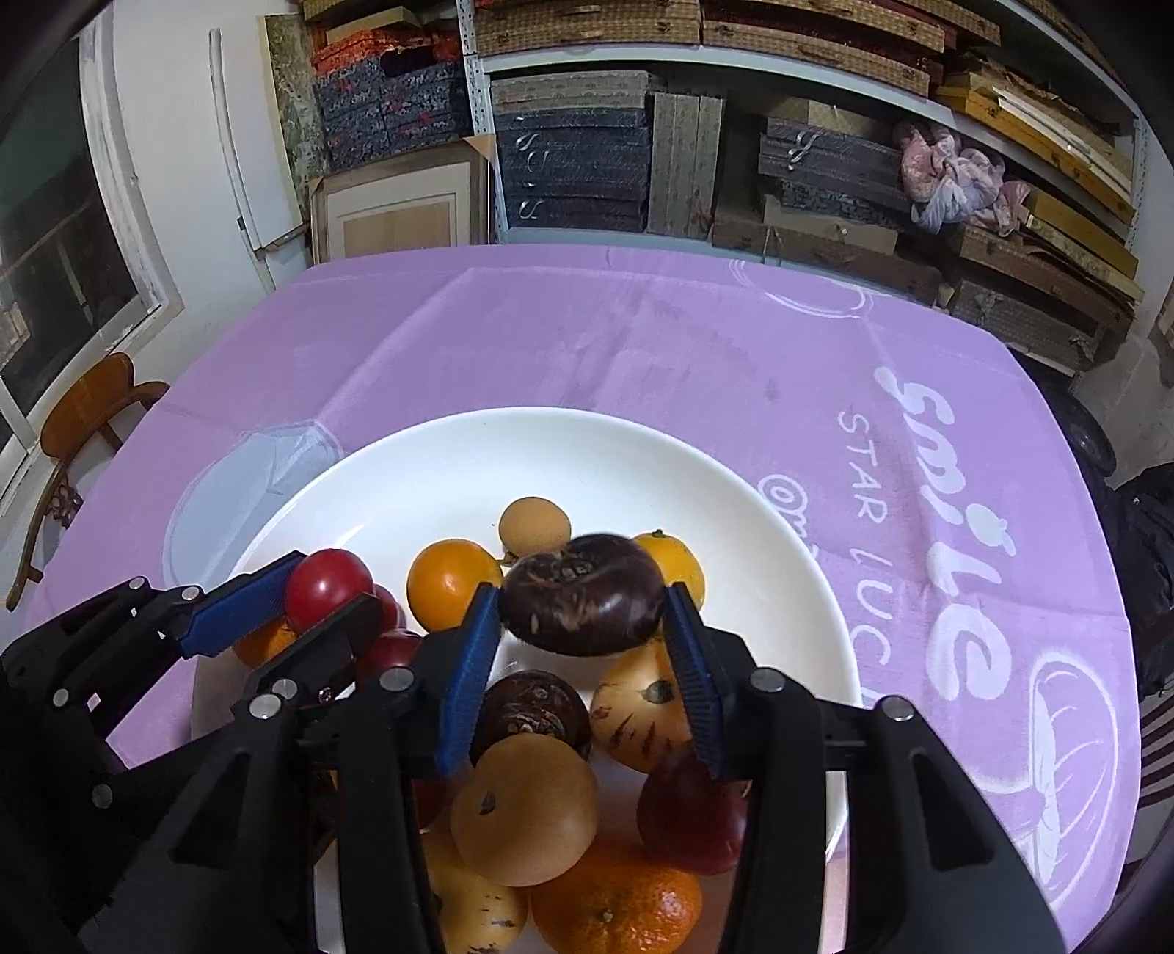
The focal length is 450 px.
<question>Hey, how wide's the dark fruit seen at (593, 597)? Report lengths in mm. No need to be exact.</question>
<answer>It measures about 42 mm.</answer>
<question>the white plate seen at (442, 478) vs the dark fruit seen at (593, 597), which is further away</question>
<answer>That would be the white plate.</answer>
